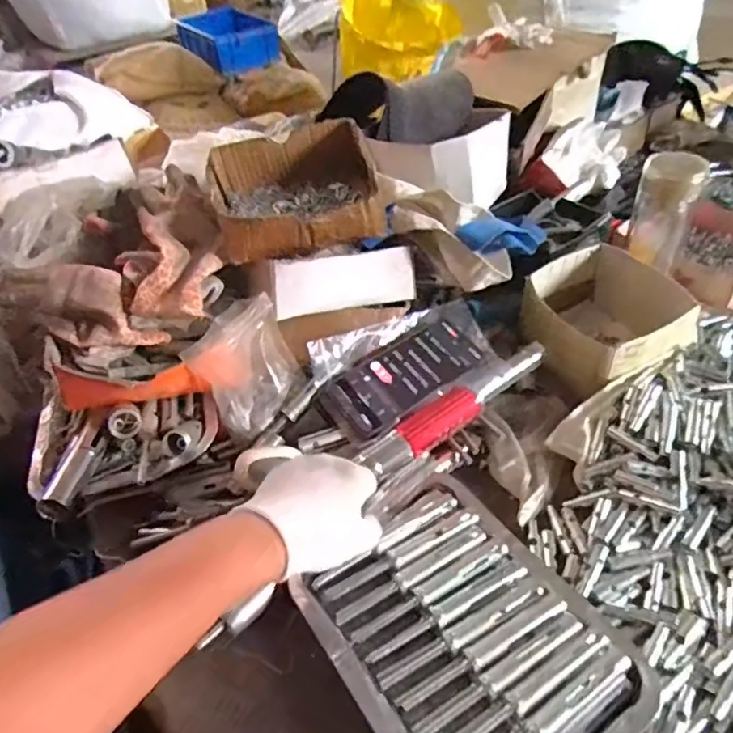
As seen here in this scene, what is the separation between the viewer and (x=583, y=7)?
1.843 meters

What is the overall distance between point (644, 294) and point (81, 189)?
2.190 feet

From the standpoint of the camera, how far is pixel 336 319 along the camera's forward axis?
0.633m

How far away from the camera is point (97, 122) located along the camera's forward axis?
1136 mm

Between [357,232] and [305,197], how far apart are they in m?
0.117

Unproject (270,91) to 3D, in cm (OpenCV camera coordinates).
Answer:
(-36.1, -103.8, 211.8)

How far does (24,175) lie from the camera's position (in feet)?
2.045

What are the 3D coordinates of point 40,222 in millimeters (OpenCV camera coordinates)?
(-355, -157, 613)

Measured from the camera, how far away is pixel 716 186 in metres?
0.933

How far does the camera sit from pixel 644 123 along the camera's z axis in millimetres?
1033

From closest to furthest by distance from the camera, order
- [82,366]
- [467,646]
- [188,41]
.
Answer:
[467,646], [82,366], [188,41]

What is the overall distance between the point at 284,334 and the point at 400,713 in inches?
14.38

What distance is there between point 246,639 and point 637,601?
32.3 cm

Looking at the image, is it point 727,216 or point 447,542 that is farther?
point 727,216

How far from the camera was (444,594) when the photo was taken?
455 mm

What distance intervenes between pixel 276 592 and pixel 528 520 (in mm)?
237

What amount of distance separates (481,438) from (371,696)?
272 mm

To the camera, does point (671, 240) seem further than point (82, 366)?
Yes

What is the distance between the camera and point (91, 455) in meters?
0.536

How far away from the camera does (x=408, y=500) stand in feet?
1.762

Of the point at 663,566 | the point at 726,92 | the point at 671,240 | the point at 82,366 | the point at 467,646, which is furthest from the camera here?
the point at 726,92

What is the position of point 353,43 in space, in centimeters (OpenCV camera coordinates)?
(-3.9, -93.5, 162.6)

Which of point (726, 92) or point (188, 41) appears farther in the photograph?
point (188, 41)
